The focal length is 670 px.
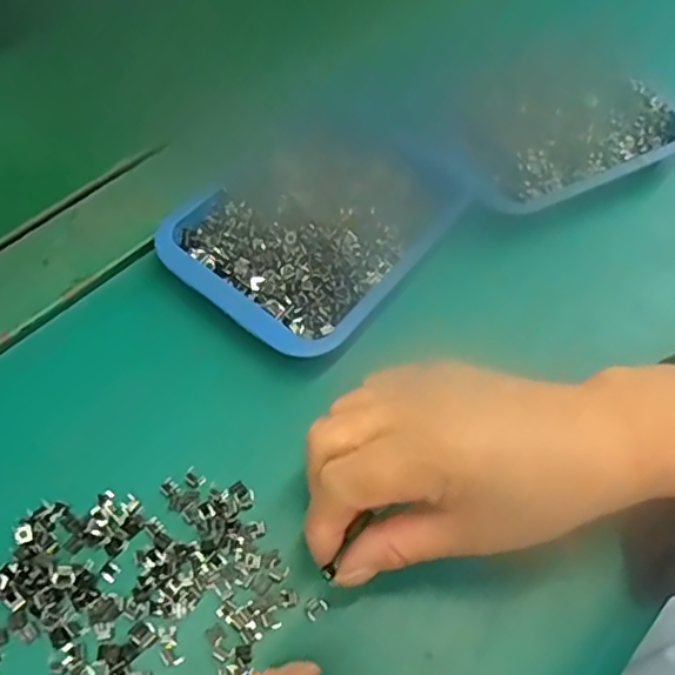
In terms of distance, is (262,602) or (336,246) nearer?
(262,602)

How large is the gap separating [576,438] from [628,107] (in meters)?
0.246

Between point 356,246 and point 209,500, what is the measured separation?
0.145m

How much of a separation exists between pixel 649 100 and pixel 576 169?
0.251ft

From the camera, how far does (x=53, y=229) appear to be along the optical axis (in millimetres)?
358

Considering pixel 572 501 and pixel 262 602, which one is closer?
pixel 572 501

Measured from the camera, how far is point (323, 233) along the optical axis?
34.4cm

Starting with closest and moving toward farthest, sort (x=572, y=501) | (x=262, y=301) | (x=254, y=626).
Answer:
(x=572, y=501)
(x=254, y=626)
(x=262, y=301)

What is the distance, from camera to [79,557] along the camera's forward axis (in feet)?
0.929

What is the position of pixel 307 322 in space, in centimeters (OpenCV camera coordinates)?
(-1.5, -0.7, 33.0)

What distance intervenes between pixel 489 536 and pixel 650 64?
3.026 ft

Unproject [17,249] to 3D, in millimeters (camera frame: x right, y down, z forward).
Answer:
(-171, -47, 354)

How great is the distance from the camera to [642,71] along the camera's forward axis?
3.159ft

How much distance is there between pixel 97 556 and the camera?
28.5 cm

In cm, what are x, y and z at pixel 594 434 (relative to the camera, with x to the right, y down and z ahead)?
(9.5, 3.6, 24.5)

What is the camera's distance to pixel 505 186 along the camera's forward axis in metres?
0.375

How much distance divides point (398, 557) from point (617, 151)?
272 mm

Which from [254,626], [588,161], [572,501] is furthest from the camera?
[588,161]

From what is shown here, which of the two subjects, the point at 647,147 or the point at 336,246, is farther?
the point at 647,147

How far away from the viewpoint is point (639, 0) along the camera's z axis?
0.879 meters

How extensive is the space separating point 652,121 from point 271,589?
0.340 meters

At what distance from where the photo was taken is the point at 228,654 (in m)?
0.267

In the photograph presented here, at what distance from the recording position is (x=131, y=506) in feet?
0.960
